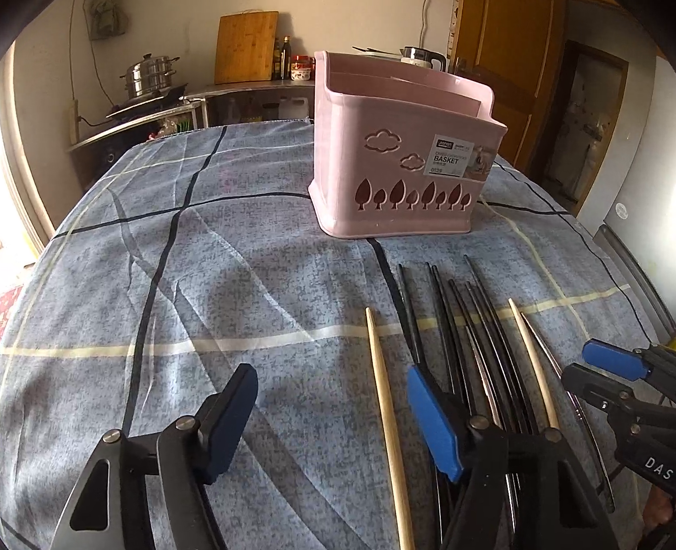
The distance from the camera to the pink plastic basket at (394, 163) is 18.1 centimetres.
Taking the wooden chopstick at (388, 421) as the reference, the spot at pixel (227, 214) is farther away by 10.7 centimetres.
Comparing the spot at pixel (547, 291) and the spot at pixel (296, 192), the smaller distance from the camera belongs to the spot at pixel (547, 291).
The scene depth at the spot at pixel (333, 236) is 21.5 centimetres.
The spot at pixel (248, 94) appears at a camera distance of 115.3 centimetres.
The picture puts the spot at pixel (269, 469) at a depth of 9.5 centimetres.
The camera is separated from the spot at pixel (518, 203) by 31.0 centimetres.
